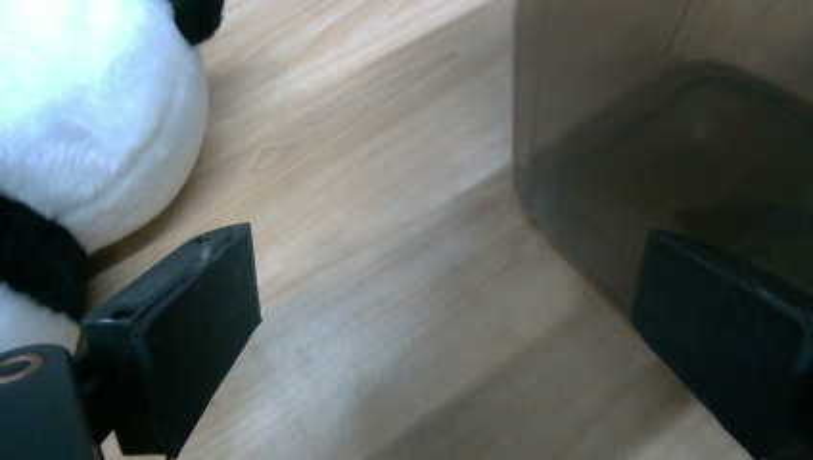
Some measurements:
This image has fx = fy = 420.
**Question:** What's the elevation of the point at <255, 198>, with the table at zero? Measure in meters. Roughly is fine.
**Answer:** It's 0.00m up.

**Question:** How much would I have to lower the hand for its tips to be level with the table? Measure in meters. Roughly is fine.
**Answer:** The drop is 0.04m.

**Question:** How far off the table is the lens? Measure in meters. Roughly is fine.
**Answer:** The camera is at 0.14m.

